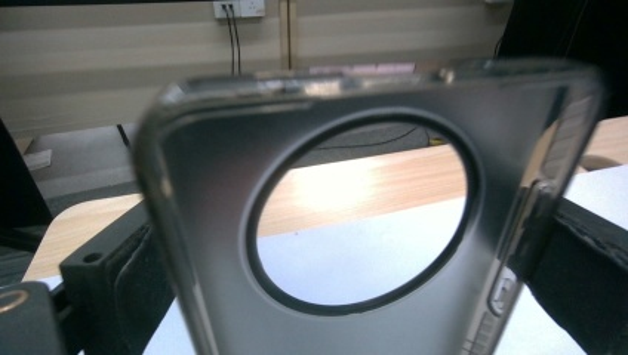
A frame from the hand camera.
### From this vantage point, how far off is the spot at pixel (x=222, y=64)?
Approx. 119.8 centimeters.

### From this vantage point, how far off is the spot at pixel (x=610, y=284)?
Approx. 5.9 centimeters.

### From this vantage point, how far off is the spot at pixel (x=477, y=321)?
Approx. 7.9 centimeters.

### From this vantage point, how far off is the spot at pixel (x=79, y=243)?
Approx. 25.2 centimeters.

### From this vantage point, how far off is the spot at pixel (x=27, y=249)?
Approx. 95.4 centimeters.

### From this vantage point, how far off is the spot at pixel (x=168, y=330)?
Approx. 18.3 centimeters.

